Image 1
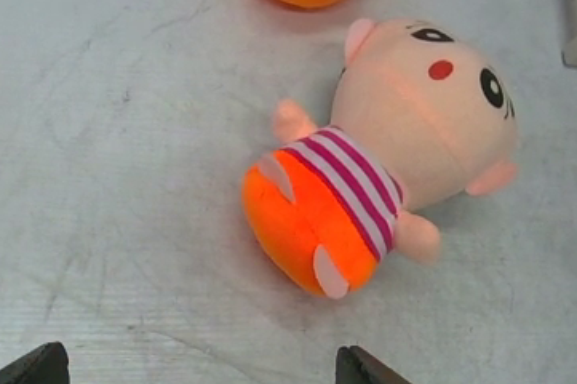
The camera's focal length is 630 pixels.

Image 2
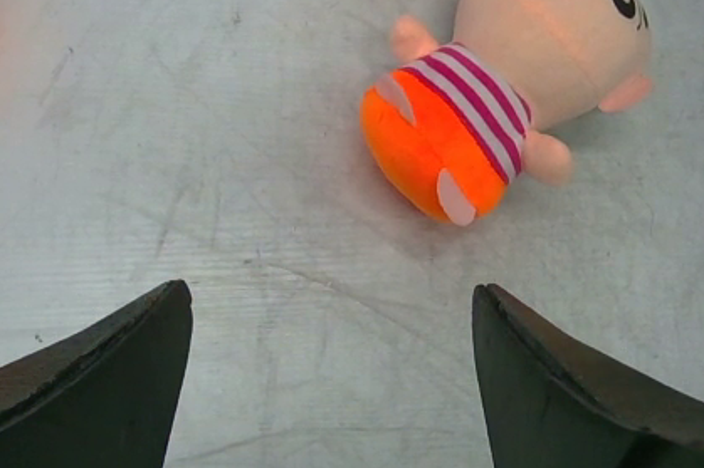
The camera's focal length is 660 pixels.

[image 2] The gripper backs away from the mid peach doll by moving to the left.
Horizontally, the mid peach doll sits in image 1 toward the right.
